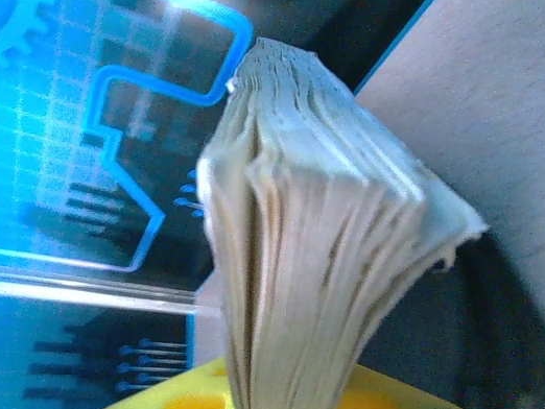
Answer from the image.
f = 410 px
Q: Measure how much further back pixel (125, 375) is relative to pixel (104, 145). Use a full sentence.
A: Along the optical axis, pixel (125, 375) is offset behind pixel (104, 145) by 24.2 cm.
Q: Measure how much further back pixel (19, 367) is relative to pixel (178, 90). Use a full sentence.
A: Along the optical axis, pixel (19, 367) is offset behind pixel (178, 90) by 22.7 cm.
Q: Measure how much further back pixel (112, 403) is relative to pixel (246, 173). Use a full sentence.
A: Along the optical axis, pixel (112, 403) is offset behind pixel (246, 173) by 73.5 cm.
